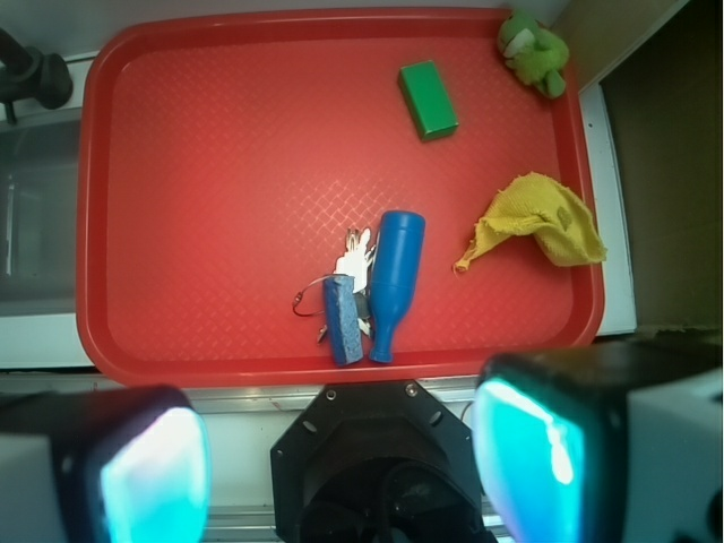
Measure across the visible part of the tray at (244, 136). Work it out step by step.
True size ≈ 42.6 cm
Edge pixels: (79, 207), (589, 185)
Size in pixels = √((589 − 79)² + (207 − 185)²) = 510 px
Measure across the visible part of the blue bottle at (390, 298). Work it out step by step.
True size ≈ 11.6 cm
Edge pixels: (380, 361), (405, 212)
Size in pixels = √((405 − 380)² + (361 − 212)²) = 151 px
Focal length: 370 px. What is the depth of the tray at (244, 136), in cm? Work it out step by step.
Depth = focal length × true size / size in pixels = 370 × 42.6 / 510 = 30.9 cm
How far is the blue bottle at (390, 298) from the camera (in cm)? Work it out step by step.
Depth = focal length × true size / size in pixels = 370 × 11.6 / 151 = 28.4 cm
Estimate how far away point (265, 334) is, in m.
0.30
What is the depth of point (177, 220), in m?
0.31
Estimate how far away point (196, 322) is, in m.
0.30
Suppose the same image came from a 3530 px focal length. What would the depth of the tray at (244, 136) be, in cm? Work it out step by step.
Depth = focal length × true size / size in pixels = 3530 × 42.6 / 510 = 294.9 cm
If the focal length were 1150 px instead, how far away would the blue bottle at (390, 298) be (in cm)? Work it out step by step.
Depth = focal length × true size / size in pixels = 1150 × 11.6 / 151 = 88.3 cm
